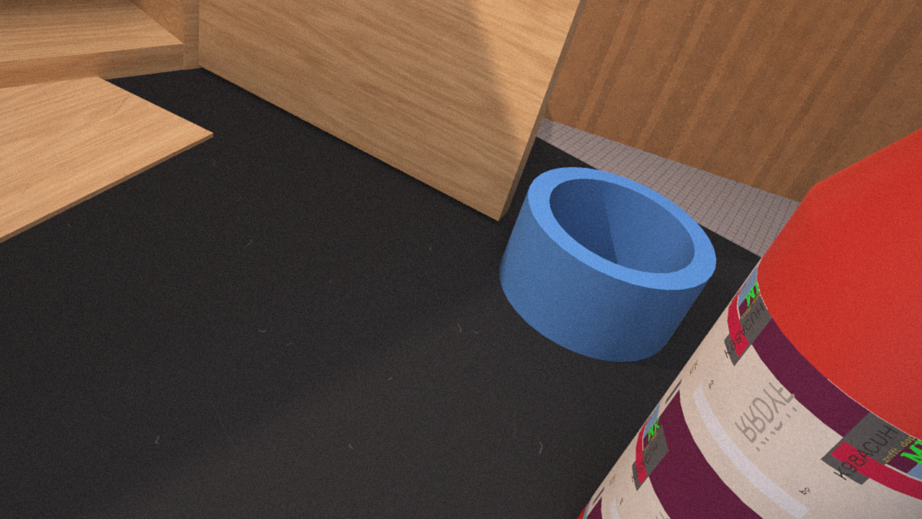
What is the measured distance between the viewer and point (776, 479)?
145mm

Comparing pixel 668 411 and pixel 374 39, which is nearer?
pixel 668 411

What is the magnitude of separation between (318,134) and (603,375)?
22.7cm

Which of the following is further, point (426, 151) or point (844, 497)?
point (426, 151)

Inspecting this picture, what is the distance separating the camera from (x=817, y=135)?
2633 mm

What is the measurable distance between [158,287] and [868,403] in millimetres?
254

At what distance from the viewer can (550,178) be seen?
336mm

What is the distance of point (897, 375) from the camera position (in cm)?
12.2

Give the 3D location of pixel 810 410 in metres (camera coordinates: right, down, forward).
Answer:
(0.073, 0.032, 0.135)

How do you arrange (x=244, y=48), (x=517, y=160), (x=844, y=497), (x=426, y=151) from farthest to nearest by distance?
(x=244, y=48) → (x=426, y=151) → (x=517, y=160) → (x=844, y=497)

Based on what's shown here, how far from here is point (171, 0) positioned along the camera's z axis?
403mm

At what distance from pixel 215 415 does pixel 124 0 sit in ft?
1.11

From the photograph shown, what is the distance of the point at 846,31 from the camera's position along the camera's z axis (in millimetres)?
2394

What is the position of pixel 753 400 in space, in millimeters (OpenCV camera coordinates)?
(67, 32, 147)

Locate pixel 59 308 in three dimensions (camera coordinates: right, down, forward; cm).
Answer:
(-15.6, 1.9, 25.1)

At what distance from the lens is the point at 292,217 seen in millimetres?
332

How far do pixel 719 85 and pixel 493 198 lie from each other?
8.292 feet

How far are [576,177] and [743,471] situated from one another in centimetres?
21.4

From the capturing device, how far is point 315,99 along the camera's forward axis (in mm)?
394

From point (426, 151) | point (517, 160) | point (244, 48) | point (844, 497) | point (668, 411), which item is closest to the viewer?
point (844, 497)

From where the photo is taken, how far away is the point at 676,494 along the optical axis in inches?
6.68

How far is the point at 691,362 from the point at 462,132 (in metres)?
0.21

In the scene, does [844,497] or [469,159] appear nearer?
[844,497]
